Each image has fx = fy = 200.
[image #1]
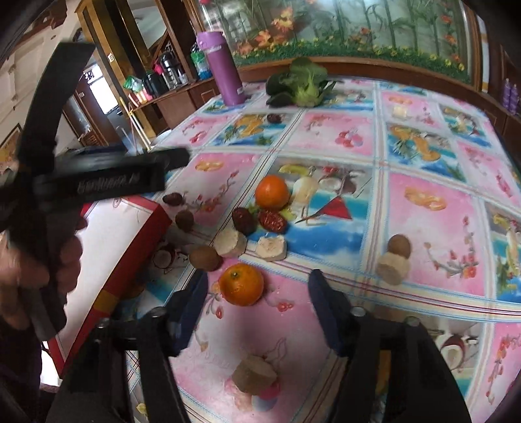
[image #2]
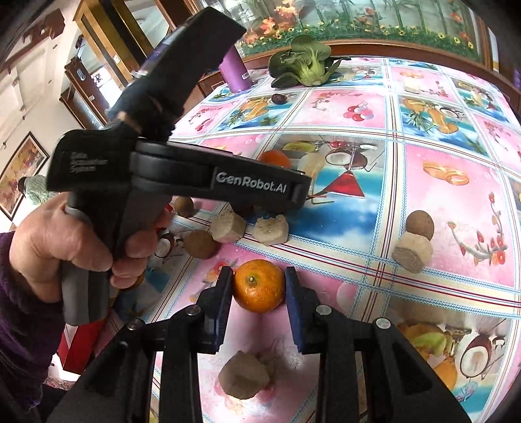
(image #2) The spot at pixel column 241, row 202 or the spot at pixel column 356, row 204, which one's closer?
spot at pixel column 241, row 202

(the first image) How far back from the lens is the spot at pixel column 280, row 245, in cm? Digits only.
15.8

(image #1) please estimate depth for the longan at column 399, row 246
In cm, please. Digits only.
12.1

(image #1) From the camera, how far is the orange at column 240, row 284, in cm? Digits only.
13.5

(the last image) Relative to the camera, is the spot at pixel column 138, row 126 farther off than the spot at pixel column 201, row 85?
No.

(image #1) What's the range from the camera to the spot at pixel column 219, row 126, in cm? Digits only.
38.2

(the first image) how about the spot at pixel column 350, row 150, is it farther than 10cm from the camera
Yes.

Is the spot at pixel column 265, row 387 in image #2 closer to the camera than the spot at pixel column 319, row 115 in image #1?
Yes.

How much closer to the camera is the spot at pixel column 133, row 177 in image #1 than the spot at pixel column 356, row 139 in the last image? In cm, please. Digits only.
8.4

